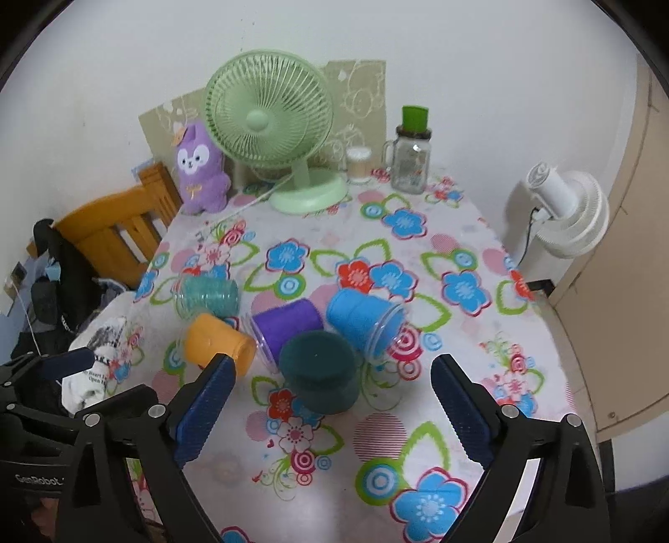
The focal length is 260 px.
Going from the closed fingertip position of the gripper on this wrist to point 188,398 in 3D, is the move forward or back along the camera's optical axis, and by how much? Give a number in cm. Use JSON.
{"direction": "back", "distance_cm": 5.2}

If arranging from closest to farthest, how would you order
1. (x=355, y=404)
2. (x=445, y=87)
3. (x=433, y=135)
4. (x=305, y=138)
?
(x=355, y=404) → (x=305, y=138) → (x=445, y=87) → (x=433, y=135)

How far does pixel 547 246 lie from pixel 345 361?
745 millimetres

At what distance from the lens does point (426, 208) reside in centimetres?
48.2

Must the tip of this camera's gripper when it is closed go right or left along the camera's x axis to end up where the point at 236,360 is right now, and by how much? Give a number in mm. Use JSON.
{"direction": "left", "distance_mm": 108}

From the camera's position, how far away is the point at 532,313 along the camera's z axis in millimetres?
311

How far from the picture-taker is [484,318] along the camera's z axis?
317mm

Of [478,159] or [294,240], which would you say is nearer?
[294,240]

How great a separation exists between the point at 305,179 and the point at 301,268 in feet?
0.737

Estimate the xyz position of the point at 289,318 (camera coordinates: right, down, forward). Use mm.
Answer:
(-47, 36, 282)

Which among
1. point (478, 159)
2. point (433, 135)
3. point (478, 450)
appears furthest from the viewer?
point (478, 159)

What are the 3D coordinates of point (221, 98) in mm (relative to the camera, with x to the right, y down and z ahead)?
(-168, -283, 285)

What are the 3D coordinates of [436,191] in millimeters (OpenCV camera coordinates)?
(236, -214, 523)

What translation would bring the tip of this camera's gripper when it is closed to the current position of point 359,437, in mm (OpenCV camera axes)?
(29, 129, 115)

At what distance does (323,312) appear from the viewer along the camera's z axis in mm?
352

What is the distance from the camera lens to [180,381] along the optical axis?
29.8cm

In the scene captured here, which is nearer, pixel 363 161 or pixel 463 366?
pixel 463 366

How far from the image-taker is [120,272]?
750mm

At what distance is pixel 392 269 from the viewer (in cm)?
38.9

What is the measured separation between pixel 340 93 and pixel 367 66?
92 millimetres

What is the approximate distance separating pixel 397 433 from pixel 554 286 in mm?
1451

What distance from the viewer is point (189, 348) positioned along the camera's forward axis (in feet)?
0.867

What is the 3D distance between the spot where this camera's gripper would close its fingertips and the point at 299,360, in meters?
0.076

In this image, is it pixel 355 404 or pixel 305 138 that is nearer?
pixel 355 404

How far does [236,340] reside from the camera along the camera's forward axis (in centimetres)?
27.7

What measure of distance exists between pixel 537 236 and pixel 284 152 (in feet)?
2.392

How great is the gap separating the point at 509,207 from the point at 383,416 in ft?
2.705
